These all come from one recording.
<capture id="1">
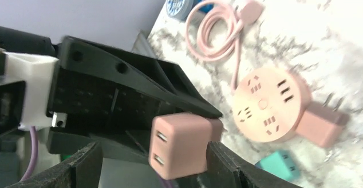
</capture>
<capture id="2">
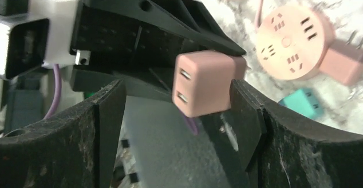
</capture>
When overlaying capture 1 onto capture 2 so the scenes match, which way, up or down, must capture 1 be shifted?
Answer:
up
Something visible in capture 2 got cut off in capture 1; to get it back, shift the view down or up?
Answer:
down
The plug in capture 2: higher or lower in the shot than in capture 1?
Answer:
higher
